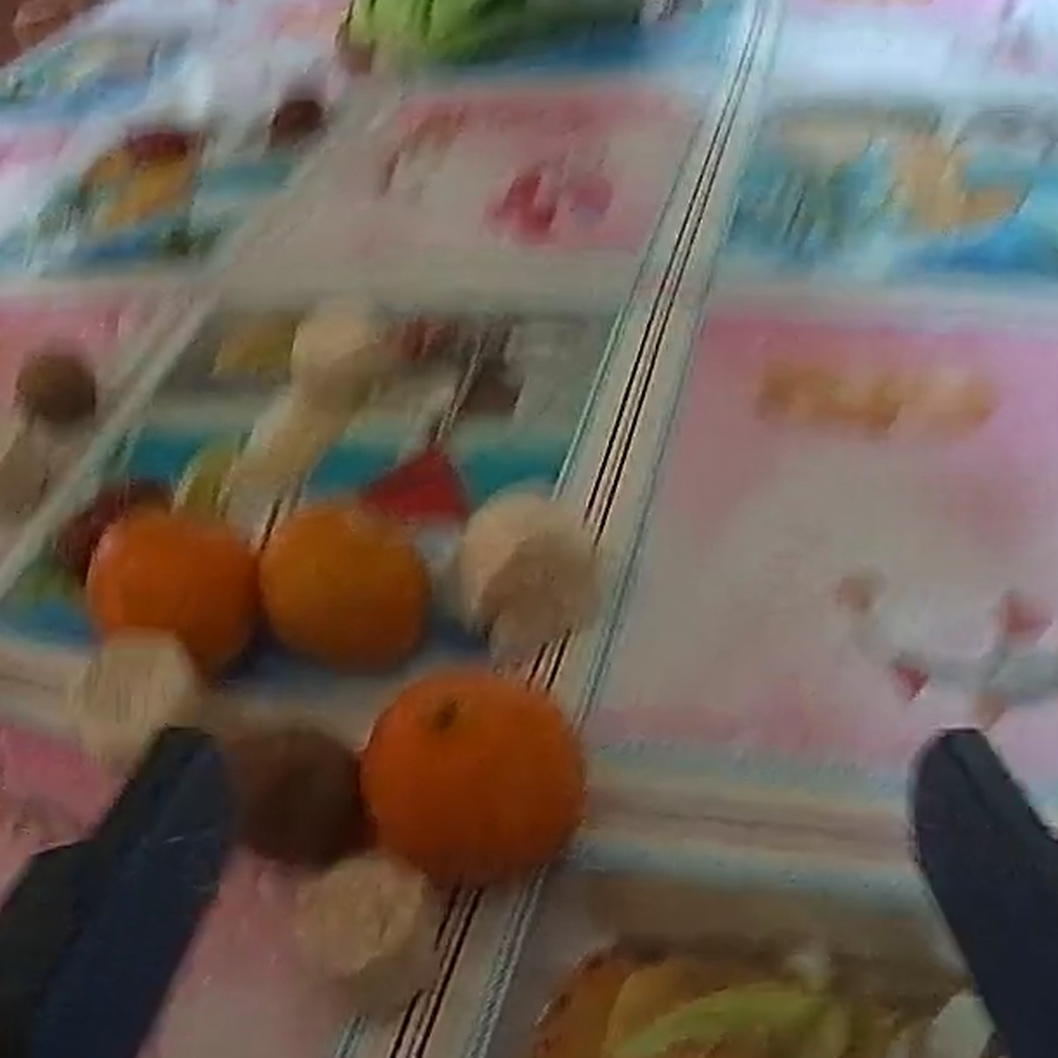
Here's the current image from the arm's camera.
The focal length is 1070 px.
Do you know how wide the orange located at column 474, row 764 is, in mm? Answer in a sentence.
The orange located at column 474, row 764 is approximately 33 millimetres in width.

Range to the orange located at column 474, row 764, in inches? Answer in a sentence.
Relative to the camera, the orange located at column 474, row 764 sits at a depth of 5.7 inches.

